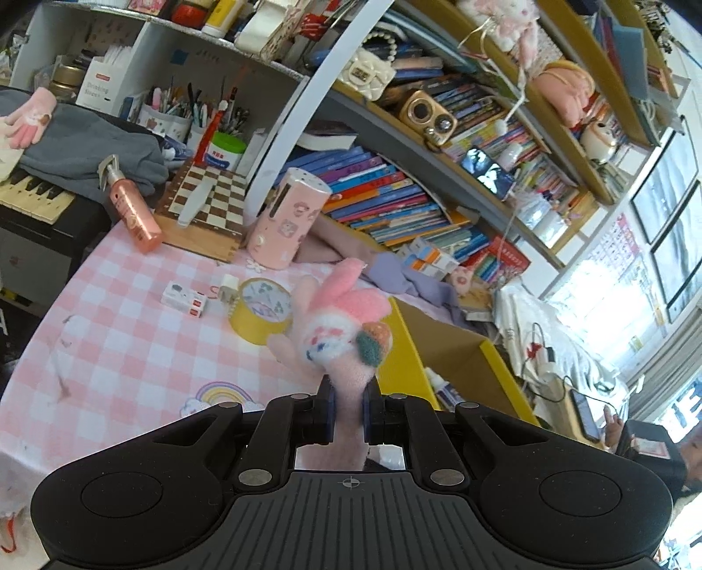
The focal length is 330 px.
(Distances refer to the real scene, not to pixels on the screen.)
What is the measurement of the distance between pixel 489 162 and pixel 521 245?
22.13 inches

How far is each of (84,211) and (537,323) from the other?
3.450 ft

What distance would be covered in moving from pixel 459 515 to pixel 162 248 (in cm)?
47.6

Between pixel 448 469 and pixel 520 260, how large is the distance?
1.074 metres

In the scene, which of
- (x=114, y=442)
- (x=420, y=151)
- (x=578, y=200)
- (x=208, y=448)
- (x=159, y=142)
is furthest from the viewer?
(x=578, y=200)

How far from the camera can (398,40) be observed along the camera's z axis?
0.490 m

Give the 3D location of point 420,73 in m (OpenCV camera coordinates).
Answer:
(0.146, -0.490, 0.566)

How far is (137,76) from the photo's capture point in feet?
1.581

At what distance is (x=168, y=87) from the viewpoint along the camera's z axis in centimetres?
58.5

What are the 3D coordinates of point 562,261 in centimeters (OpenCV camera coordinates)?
(70.3, -13.6, 93.3)

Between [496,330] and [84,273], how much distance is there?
859mm

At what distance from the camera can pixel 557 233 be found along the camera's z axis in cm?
80.8

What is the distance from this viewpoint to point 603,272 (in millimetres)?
1370

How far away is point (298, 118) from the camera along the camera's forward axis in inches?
21.01

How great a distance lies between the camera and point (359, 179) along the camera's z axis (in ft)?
2.355

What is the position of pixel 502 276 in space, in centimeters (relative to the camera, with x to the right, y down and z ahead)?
(45.0, -7.7, 91.2)

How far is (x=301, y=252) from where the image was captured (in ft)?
1.944

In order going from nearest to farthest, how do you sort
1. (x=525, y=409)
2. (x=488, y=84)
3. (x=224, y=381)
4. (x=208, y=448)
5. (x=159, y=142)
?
(x=208, y=448)
(x=224, y=381)
(x=525, y=409)
(x=159, y=142)
(x=488, y=84)

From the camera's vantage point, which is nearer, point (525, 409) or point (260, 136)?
point (525, 409)

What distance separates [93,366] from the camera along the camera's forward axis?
234mm

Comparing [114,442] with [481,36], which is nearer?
[114,442]

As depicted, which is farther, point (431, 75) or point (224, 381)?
point (431, 75)

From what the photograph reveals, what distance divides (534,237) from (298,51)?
2.500 ft
